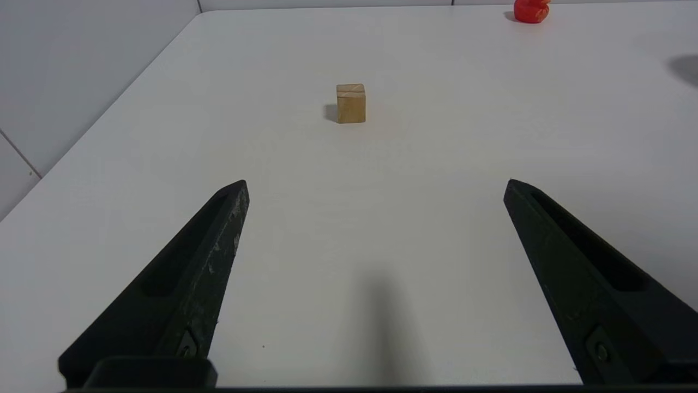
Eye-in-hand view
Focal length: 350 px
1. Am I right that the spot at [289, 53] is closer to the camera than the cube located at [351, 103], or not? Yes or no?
no
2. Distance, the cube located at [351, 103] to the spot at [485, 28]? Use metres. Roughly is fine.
About 0.27 m, straight-line.
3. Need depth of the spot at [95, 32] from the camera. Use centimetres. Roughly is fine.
Somewhere near 34 cm.
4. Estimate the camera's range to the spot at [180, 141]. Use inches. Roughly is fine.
12 in, roughly.
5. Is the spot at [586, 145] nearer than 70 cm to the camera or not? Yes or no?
yes
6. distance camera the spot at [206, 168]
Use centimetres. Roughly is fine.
I'd estimate 28 cm.
